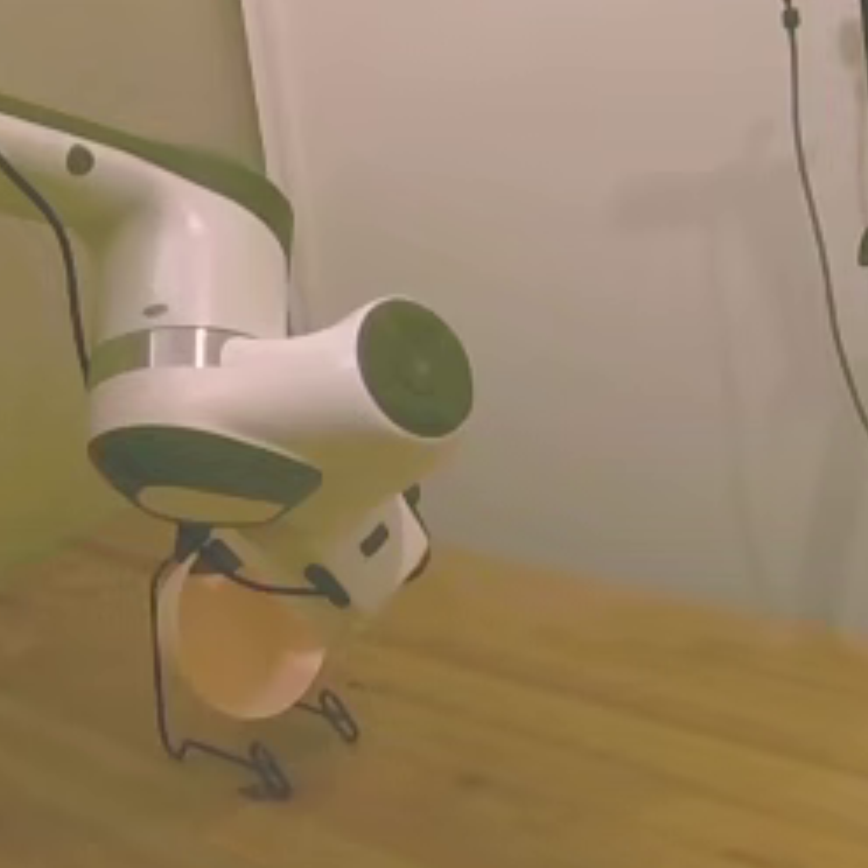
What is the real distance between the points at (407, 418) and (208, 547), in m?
0.29
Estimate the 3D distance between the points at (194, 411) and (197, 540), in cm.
27.6
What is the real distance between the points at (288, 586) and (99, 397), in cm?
22.8
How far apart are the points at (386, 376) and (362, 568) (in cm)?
16.9
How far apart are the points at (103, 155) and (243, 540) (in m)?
0.28
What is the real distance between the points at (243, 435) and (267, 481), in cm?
2.6
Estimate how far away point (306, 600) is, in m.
0.80
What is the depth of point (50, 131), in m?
0.60
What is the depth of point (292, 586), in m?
0.81
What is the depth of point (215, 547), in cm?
85.7
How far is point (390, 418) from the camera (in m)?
0.62
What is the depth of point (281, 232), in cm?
68.2
